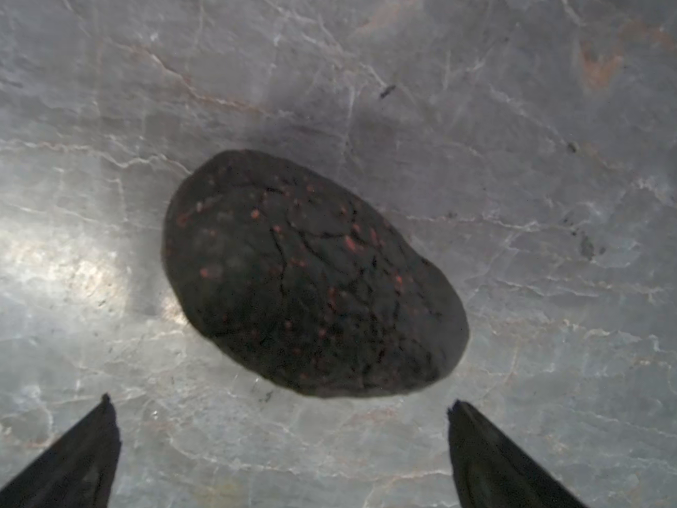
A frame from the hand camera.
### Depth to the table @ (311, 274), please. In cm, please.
The depth is 7.3 cm.

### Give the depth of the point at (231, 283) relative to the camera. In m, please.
The depth is 0.069 m.

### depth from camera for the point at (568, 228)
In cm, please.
About 15.4 cm.

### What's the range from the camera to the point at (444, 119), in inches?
Looks like 4.7 in.

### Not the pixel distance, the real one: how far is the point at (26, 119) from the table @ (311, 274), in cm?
It comes to 8.9 cm.

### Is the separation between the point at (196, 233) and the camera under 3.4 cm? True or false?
false

